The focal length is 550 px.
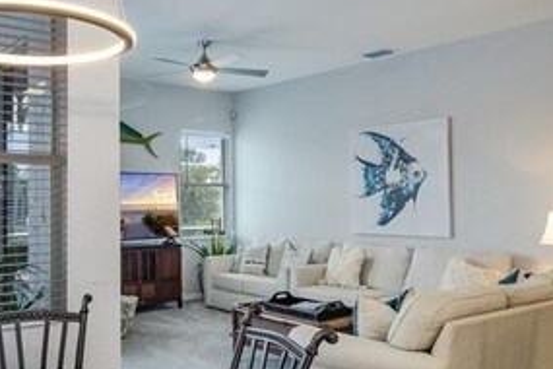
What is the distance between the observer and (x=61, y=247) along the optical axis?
2624 mm

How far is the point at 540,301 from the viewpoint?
3.56 meters

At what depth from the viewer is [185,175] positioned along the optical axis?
7963 mm

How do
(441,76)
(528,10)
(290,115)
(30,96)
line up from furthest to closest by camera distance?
(290,115)
(441,76)
(528,10)
(30,96)

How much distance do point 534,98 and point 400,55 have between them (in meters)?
1.53

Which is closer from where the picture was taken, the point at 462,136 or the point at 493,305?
the point at 493,305

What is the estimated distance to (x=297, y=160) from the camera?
25.3 feet

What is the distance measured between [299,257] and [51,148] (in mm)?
4646

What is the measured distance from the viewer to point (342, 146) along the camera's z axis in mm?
7224

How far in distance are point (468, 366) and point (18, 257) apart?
2291mm

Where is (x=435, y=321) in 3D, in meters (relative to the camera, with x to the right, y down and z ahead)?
(0.76, 0.68, 2.94)

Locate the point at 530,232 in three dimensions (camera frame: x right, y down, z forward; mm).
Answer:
(2320, 459, 5773)

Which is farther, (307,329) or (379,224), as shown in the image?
(379,224)

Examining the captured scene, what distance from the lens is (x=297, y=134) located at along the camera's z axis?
25.3 feet

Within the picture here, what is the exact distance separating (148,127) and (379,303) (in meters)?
4.92

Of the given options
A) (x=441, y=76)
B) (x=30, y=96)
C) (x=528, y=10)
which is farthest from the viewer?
(x=441, y=76)

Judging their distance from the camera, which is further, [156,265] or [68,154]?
[156,265]

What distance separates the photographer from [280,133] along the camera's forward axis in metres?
7.91

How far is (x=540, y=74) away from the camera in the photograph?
5755 mm

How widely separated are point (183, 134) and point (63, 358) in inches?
223

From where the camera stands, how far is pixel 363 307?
130 inches

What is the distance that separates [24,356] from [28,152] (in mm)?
986

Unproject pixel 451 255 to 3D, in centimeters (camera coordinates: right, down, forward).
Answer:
(166, 71, 589)
